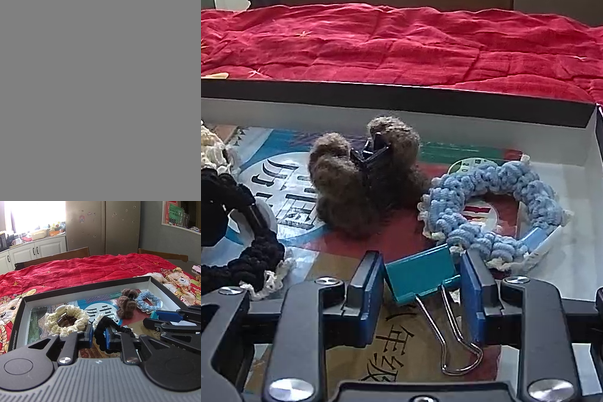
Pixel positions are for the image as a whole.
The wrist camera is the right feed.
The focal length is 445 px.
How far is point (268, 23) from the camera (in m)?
0.52
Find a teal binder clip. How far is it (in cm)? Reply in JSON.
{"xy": [417, 282], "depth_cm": 15.0}
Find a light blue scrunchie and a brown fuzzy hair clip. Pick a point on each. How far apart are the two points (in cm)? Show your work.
Light blue scrunchie: at (497, 208), depth ≈ 20.8 cm
Brown fuzzy hair clip: at (367, 178), depth ≈ 18.2 cm
Difference across the image ≈ 6.1 cm
Depth difference = 20.8 − 18.2 = 2.6 cm
Distance = √(difference across the image² + depth difference²) = √(6.1² + 2.6²) = 6.6 cm
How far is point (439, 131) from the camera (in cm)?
25.4
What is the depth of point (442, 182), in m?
0.20
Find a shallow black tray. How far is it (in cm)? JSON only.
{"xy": [367, 92], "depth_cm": 25.9}
